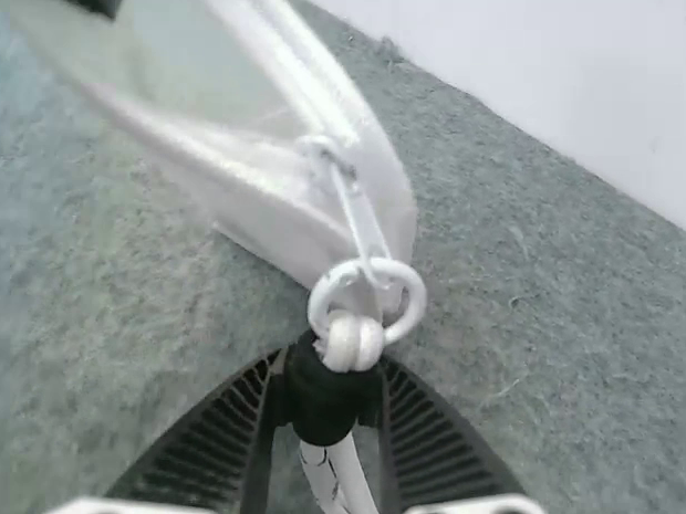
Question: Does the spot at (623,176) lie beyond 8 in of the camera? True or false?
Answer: True

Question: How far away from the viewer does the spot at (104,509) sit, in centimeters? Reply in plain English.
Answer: The spot at (104,509) appears at a camera distance of 7.1 cm.

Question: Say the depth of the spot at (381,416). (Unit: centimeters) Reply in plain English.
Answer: The range from the camera to the spot at (381,416) is 10.8 cm.

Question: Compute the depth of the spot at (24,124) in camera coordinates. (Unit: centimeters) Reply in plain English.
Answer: The spot at (24,124) appears at a camera distance of 33.1 cm.

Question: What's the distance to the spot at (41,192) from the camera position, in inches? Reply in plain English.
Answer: The distance between the lens and the spot at (41,192) is 11.7 in.

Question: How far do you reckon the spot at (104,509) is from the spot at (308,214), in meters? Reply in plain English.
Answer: The distance of the spot at (104,509) from the spot at (308,214) is about 0.069 m.

